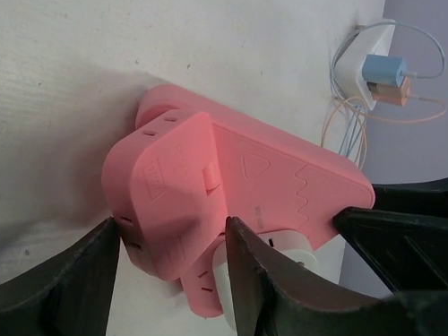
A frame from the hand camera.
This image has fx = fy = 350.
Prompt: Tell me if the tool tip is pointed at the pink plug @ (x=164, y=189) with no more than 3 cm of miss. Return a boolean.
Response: True

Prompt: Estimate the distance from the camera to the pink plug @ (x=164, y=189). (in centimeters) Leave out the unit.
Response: 13.6

